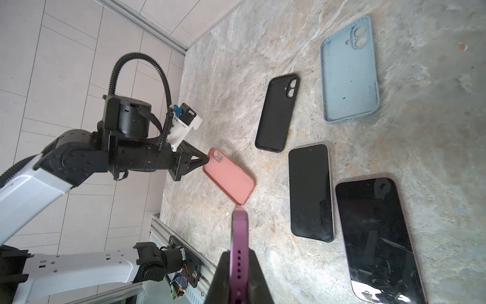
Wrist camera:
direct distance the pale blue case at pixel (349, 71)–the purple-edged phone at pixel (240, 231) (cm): 31.7
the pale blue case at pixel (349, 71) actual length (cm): 15.0
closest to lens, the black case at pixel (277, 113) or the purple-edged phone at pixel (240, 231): purple-edged phone
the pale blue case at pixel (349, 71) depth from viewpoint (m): 0.274
